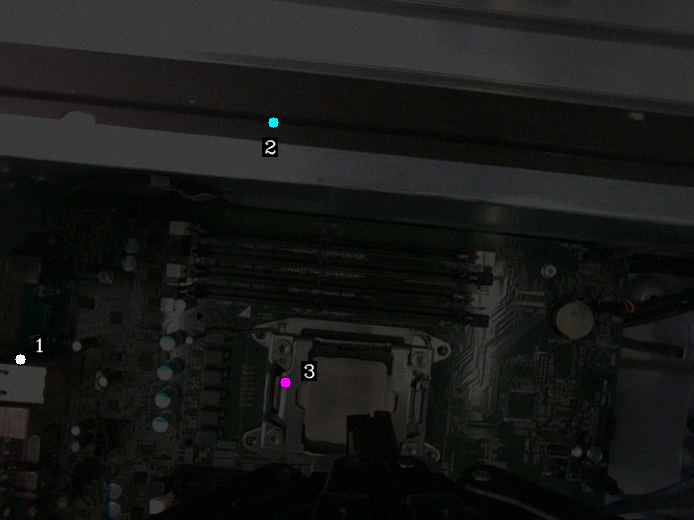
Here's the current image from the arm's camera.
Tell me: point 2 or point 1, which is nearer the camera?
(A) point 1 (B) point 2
B
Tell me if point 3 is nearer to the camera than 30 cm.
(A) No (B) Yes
B
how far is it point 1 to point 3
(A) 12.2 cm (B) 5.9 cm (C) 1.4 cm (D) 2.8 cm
A
